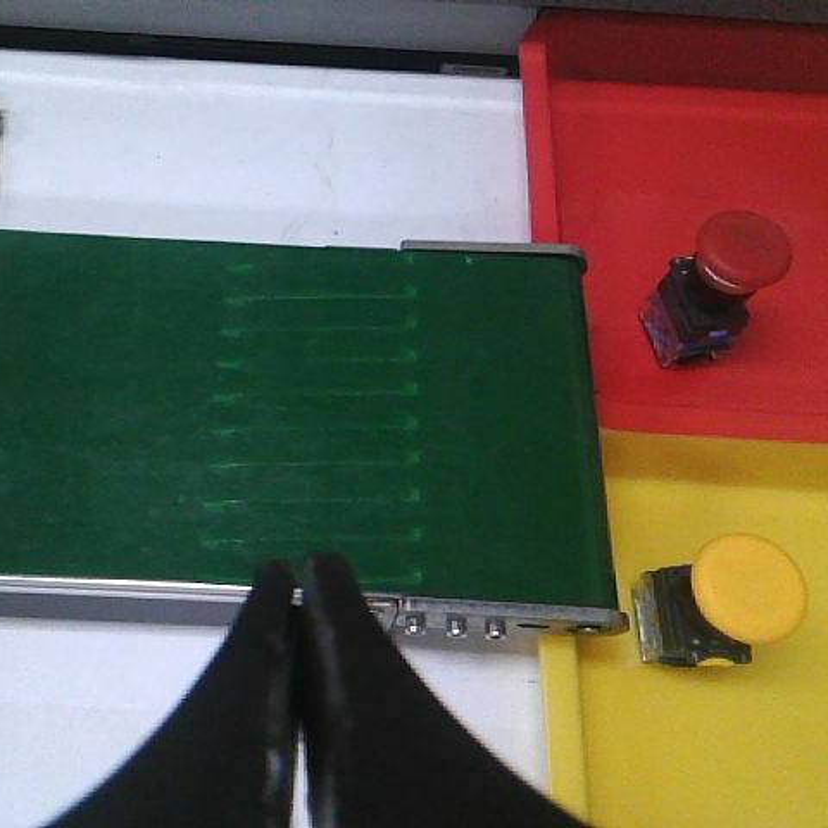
Question: What distance separates the yellow button located at (746,582) from the camera?
Answer: Around 29.5 cm.

Question: To point the jaws dead-on at the red button located at (742,250), how much should they move horizontally and vertically in the end effector's frame?
Answer: 17.9 cm right, 0.2 cm up.

Question: What horizontal-and-vertical displacement aligns the gripper with the yellow tray located at (654,746)?
Answer: 13.8 cm right, 18.1 cm down.

Question: Sideways, where's the yellow button located at (746,582) compared to the fingertips?
Answer: 15.0 cm right.

